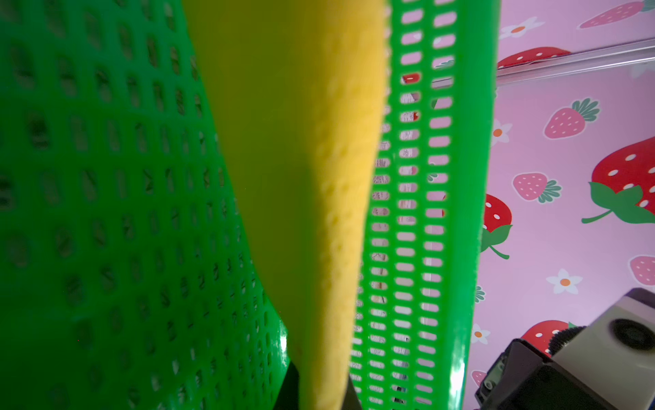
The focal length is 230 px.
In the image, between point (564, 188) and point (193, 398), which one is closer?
point (193, 398)

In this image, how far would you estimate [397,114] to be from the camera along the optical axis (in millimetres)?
102

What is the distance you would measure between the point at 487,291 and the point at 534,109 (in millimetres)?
458

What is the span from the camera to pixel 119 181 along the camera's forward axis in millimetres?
66

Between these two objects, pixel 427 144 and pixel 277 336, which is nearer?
pixel 427 144

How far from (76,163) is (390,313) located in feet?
0.436

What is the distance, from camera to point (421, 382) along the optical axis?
0.123 m

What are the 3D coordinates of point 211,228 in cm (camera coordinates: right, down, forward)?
(-4.3, 0.5, 9.2)

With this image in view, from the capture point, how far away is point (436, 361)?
11.9 cm

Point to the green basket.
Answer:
(106, 213)

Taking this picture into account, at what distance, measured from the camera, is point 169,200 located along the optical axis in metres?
0.078

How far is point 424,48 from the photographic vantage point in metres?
0.094

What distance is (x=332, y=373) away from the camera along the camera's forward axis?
69mm

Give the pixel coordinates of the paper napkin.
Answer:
(290, 178)

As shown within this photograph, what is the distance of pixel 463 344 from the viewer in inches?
4.59

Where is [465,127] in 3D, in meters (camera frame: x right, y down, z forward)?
(0.062, -0.034, 0.096)

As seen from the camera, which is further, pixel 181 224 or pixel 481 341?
pixel 481 341

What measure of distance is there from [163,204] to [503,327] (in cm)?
88.2
